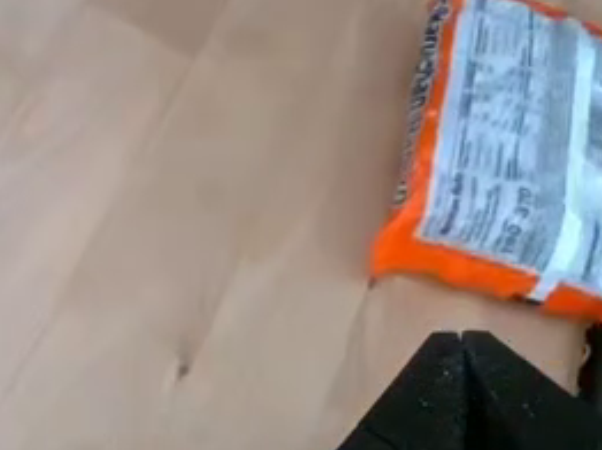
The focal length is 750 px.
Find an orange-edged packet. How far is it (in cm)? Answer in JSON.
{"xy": [525, 198], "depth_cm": 29.2}
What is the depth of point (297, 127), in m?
0.302
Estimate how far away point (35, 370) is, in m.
0.234
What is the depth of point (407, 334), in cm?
29.0
